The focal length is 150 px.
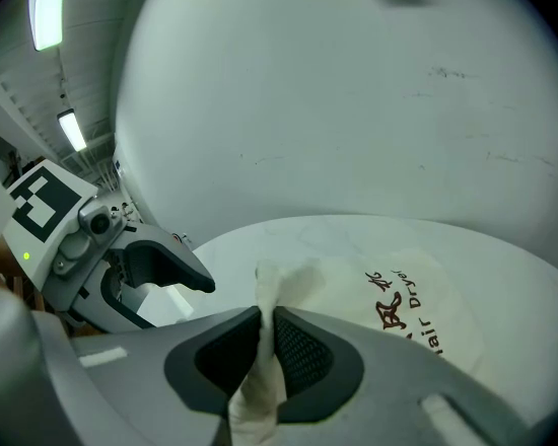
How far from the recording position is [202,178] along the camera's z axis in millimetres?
719

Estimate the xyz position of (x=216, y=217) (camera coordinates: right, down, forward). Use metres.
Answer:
(-0.362, -0.035, 0.847)

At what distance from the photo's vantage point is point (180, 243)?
145mm

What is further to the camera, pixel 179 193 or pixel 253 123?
pixel 179 193

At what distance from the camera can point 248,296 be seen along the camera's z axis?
0.259 m

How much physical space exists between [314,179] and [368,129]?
187 mm

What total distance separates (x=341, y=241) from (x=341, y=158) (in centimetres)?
19.8

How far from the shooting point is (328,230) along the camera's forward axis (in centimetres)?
36.6

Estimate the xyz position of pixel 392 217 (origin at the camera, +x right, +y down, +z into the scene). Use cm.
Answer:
(28.3, -1.7, 33.9)

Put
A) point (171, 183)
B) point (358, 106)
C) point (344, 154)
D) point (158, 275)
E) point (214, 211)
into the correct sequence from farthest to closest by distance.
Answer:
point (171, 183) > point (214, 211) > point (344, 154) > point (358, 106) > point (158, 275)

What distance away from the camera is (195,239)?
4.342 feet

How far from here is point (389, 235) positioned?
29.1 cm

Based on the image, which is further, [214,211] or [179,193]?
[179,193]

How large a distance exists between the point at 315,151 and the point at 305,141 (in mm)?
35

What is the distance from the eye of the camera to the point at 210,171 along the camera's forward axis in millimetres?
652

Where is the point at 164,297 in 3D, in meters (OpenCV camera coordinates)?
(-0.285, 0.185, 0.300)

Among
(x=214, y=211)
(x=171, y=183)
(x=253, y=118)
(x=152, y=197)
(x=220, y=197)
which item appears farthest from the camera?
(x=152, y=197)

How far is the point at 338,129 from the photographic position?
1.029ft

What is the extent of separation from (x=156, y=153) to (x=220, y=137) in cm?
80.7

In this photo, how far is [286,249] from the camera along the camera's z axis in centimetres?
34.8

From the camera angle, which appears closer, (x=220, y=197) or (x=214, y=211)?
(x=220, y=197)

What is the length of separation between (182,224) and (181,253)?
57.86 inches

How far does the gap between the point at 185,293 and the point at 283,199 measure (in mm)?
398
